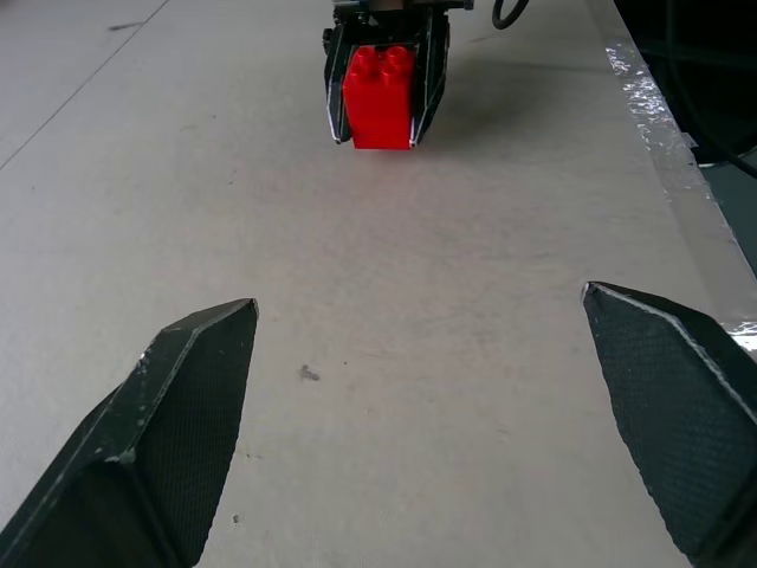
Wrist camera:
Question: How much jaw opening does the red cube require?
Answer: 3.3 centimetres

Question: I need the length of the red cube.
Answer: 4.7 centimetres

